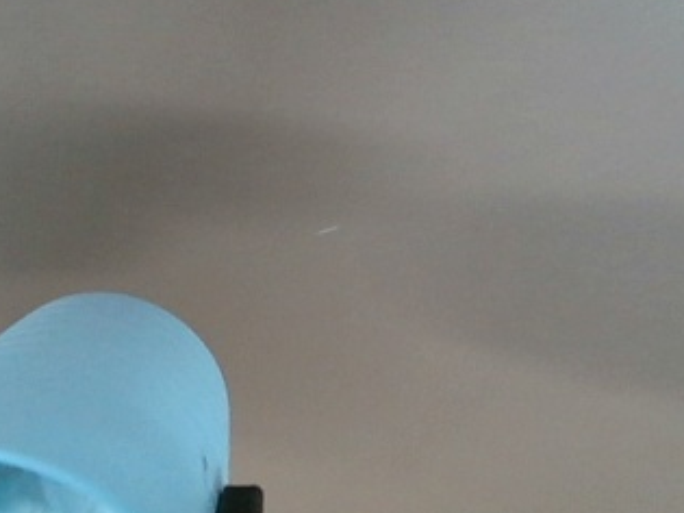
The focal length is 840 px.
- Tell me how far into the scene point (622, 488) sits, measured from the camera. Use cm.
- 34.6 centimetres
- Work out how far point (426, 281) is from the camera's viewpoint. Use cm.
- 31.1 centimetres
- What's the distance from my viewpoint to point (641, 18), in cm?
- 25.9 centimetres
- In this picture, how far from the camera is point (7, 51), in cm?
- 28.6 centimetres
- Looking at this photo, what's the depth of point (255, 157), in cm?
- 29.5 centimetres
- Quick one: depth of point (289, 190), in cm?
- 30.0 centimetres
- From point (289, 190), how far is point (426, 281), in cm?
- 6.0 centimetres
- Distance of point (14, 151) from camera < 20 centimetres?
- no
